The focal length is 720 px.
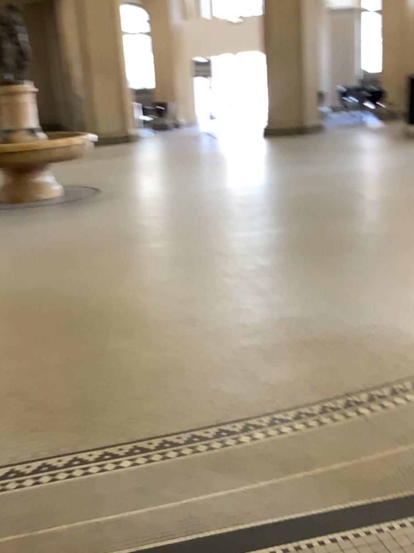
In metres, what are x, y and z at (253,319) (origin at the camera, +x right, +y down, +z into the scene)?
(0.28, 0.26, 4.39)

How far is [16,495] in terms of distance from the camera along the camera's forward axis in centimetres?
265

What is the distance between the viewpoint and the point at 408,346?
12.5ft

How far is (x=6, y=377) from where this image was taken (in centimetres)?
377

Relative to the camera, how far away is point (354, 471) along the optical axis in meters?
2.66

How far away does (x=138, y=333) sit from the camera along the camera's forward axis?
4.28m

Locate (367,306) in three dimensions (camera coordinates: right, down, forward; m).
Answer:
(0.99, 0.18, 4.47)

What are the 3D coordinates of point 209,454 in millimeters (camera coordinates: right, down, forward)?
(9, 709, 2859)

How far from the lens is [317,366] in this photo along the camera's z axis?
11.9ft

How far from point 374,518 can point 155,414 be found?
1.18 m

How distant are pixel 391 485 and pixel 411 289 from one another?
7.62 feet

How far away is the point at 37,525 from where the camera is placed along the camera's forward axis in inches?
96.4

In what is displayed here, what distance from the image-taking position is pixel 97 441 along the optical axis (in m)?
3.03

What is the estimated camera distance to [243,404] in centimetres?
328
